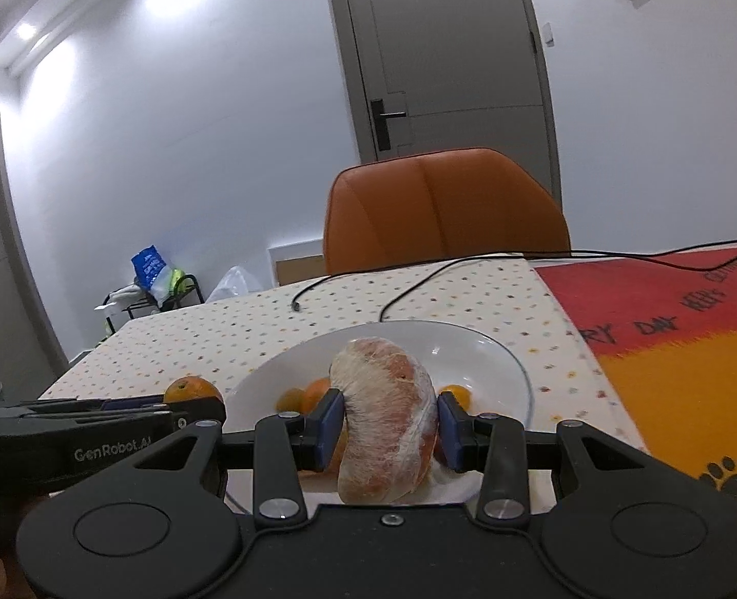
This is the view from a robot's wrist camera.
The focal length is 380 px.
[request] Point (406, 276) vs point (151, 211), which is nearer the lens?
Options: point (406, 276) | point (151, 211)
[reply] point (406, 276)
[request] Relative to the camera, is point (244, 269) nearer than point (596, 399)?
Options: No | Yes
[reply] No
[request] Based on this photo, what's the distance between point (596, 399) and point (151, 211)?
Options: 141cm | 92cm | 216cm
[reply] 216cm
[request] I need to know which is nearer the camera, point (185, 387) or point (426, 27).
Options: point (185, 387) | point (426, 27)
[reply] point (185, 387)
